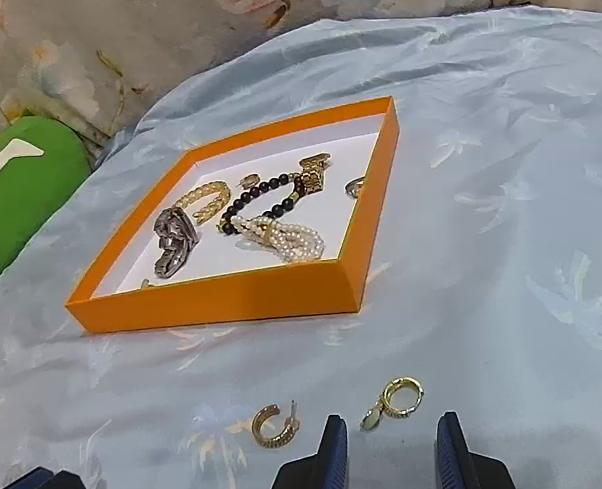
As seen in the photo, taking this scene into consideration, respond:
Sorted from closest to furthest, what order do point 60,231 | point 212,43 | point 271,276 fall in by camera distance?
point 271,276 < point 60,231 < point 212,43

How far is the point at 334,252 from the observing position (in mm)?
221

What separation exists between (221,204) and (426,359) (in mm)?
225

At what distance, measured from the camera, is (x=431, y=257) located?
0.617 feet

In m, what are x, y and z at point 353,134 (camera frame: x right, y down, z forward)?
(0.041, -0.094, 0.337)

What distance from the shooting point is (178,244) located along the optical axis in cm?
28.3

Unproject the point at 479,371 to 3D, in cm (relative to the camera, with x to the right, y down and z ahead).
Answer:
(6.3, 4.4, 13.0)

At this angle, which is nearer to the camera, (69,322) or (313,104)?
(69,322)

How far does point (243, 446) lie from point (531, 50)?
440mm

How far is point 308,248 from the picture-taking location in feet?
0.743

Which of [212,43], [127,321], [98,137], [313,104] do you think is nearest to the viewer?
[127,321]

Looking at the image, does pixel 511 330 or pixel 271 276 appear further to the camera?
pixel 271 276

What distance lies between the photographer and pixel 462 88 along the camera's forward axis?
353 mm

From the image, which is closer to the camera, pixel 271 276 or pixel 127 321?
pixel 271 276

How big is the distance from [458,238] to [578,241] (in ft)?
0.196

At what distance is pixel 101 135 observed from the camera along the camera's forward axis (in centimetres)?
70.7

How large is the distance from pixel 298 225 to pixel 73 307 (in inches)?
6.39

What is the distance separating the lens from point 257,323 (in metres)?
0.198

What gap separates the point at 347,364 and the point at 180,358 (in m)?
0.093

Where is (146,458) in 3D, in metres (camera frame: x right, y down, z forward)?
(-0.075, 0.090, 0.157)

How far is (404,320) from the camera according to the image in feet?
0.536

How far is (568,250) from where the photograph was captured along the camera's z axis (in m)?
0.158

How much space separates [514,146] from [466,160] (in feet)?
0.113
